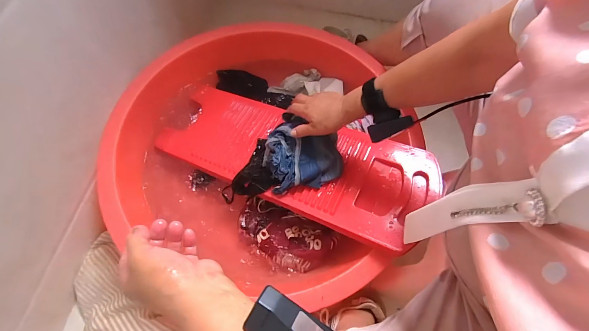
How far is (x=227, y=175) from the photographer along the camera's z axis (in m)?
0.607

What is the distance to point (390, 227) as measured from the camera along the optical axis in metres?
0.500

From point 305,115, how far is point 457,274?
34.0cm

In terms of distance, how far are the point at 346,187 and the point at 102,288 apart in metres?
0.560

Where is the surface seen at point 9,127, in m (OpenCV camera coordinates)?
(-0.484, -0.065, 0.471)

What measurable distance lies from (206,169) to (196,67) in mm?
289

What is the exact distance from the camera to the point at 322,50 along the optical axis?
721mm

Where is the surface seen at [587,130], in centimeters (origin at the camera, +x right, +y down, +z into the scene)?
(14.2, -1.7, 13.4)

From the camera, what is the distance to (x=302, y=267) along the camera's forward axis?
601 mm

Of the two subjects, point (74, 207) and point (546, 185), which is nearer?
point (546, 185)

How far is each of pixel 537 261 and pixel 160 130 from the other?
73.0cm

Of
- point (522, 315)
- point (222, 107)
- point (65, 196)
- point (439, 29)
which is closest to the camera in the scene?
point (522, 315)

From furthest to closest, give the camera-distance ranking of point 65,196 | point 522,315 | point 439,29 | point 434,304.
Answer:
point 65,196, point 439,29, point 434,304, point 522,315

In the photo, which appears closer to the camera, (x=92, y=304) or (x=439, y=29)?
(x=439, y=29)

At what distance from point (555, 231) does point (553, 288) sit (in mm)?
30

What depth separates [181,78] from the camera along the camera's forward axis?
729 millimetres

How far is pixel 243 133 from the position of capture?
654mm

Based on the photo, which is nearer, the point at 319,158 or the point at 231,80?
the point at 319,158

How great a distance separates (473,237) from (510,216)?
0.089 ft

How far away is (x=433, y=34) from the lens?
51.0 centimetres

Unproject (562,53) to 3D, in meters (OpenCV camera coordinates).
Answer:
(0.148, -0.062, 0.154)

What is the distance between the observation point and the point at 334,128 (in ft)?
1.585

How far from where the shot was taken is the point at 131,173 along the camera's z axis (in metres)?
0.638
